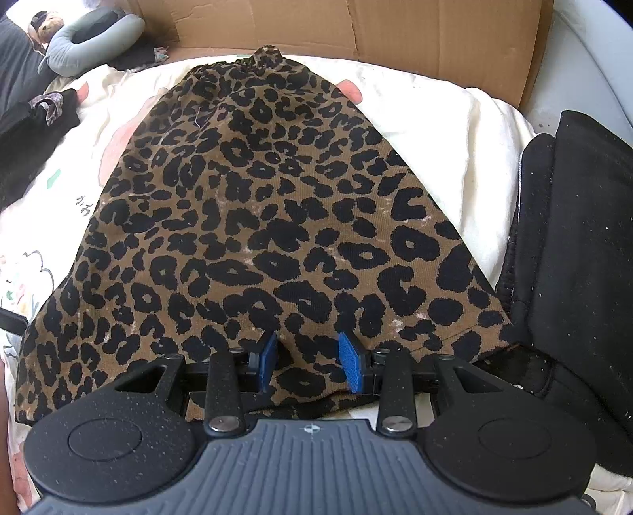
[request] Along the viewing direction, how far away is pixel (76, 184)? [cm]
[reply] approximately 28.5 centimetres
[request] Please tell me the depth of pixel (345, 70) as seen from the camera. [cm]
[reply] approximately 30.8 centimetres
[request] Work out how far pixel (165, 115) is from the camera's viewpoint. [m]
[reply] approximately 0.250 metres
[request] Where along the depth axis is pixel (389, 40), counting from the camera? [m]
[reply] approximately 0.281 metres
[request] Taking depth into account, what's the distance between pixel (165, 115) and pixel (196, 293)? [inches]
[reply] approximately 8.2 inches
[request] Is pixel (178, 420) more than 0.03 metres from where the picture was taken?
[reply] yep
